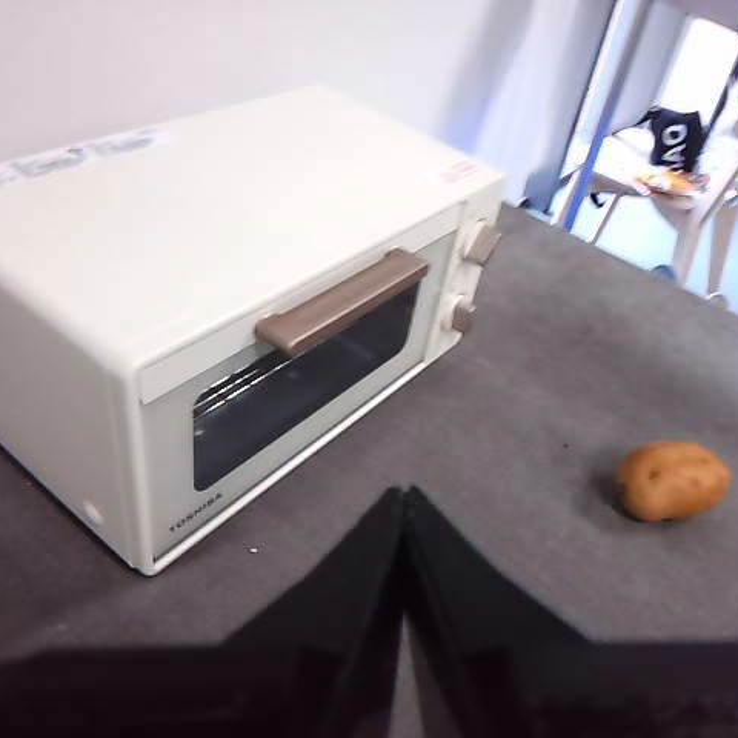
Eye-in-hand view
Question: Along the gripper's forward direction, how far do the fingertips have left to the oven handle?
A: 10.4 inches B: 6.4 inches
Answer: A

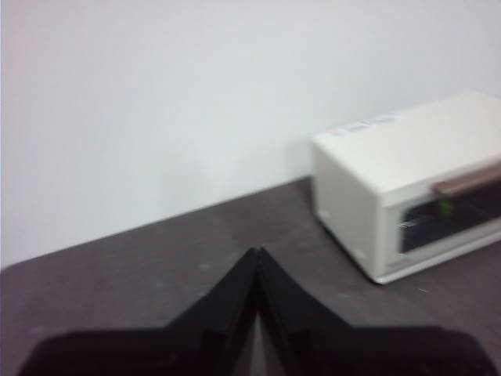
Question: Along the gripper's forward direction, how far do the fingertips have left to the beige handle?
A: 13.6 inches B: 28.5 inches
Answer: A

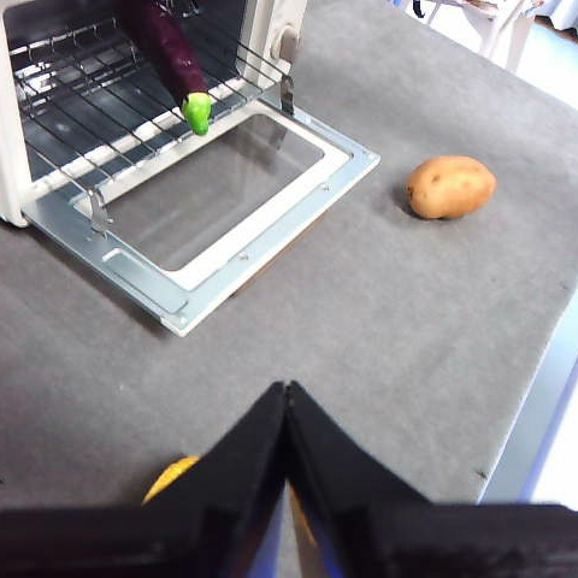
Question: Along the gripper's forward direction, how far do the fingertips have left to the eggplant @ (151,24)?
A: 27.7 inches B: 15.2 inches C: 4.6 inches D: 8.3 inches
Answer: B

